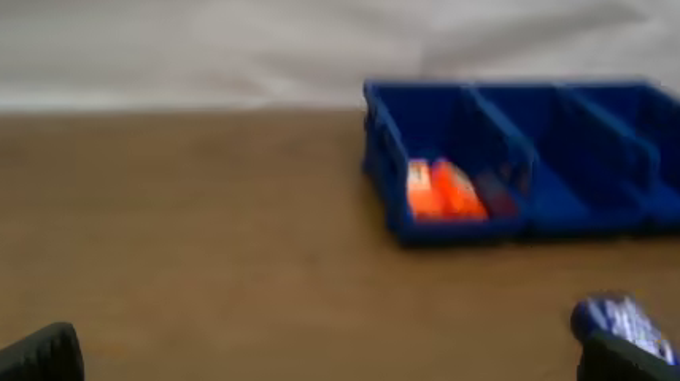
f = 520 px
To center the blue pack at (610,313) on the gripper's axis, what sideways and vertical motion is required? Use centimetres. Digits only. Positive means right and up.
[+16.9, -14.7]
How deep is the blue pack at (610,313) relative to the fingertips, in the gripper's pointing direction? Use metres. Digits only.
0.184
